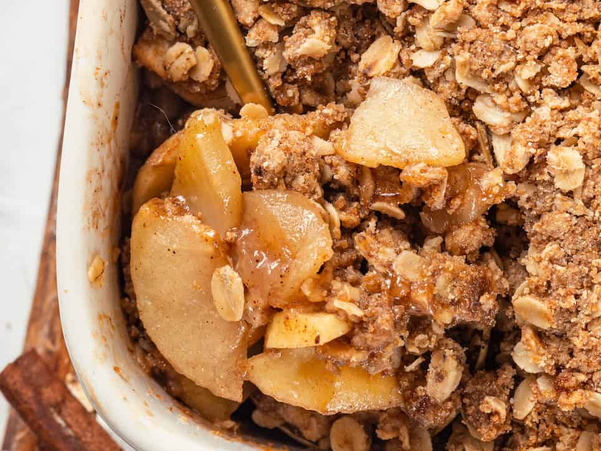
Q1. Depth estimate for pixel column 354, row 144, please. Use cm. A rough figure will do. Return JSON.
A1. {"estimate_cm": 43}

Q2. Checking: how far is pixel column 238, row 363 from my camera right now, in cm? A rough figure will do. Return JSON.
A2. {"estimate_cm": 42}

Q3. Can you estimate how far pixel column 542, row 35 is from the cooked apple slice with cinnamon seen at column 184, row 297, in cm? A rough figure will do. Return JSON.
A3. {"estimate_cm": 12}

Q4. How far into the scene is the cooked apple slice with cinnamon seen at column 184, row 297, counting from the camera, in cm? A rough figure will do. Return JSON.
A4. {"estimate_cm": 42}

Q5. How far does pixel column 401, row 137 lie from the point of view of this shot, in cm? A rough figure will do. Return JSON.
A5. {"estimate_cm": 42}

